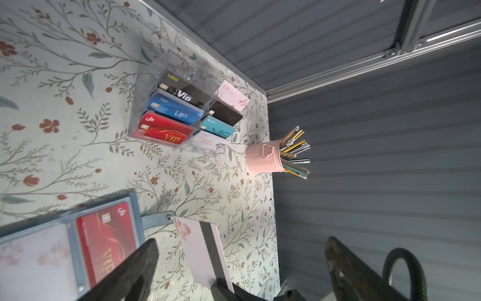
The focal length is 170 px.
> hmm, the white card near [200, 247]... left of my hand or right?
left
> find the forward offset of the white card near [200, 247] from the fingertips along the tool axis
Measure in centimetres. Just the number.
4.9
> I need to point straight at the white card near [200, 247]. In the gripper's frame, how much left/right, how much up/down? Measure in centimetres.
3.9 left, then 6.9 down
